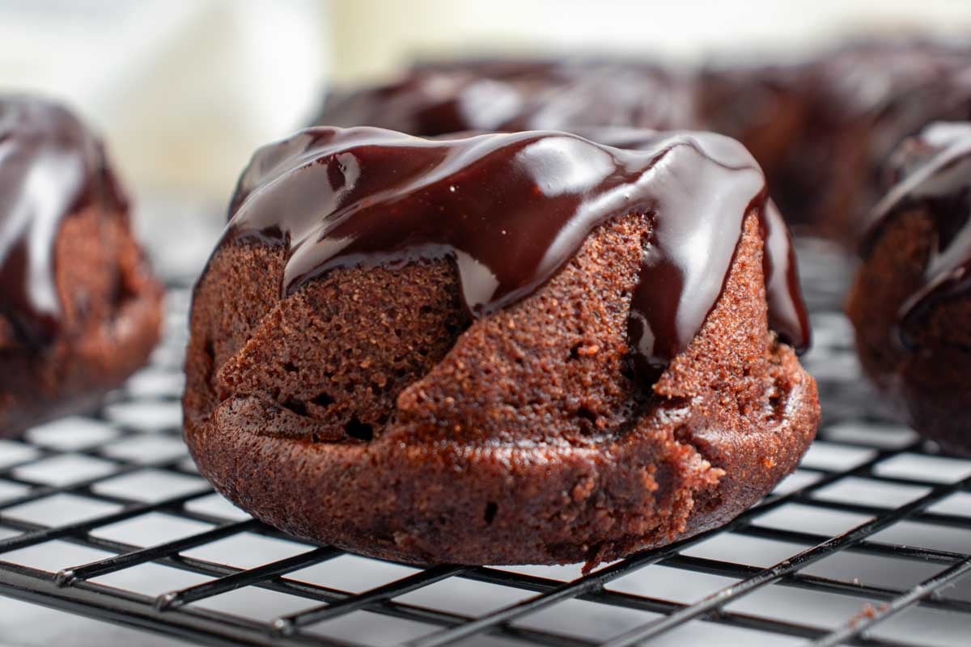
the mini chocolate bundt cake at pixel (499, 345) depth (centimeters): 27
the point at (771, 383) z distance from camera (centimeters): 29
3D dist the point at (771, 383) to the point at (549, 264) (centimeters): 5
d(the mini chocolate bundt cake at pixel (499, 345), the point at (611, 253)) (centimeters): 2
the point at (549, 264) camera distance (centimeters): 27
